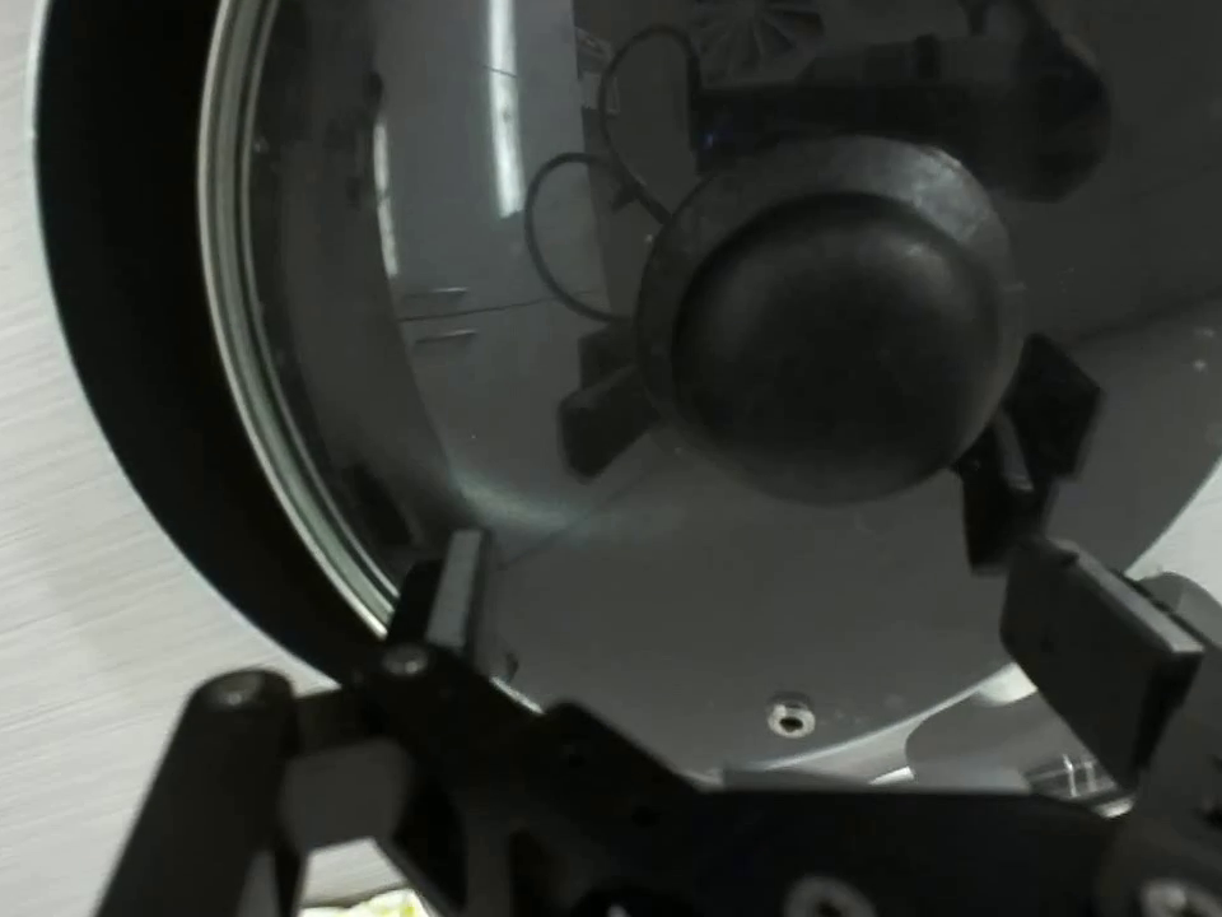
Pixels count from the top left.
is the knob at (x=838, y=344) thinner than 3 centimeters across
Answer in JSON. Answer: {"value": false}
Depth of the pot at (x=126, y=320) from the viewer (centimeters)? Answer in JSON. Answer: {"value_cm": 18.5}
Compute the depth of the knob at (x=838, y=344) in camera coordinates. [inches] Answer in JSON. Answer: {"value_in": 5.0}
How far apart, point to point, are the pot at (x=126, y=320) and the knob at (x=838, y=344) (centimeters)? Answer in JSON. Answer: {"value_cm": 13.8}
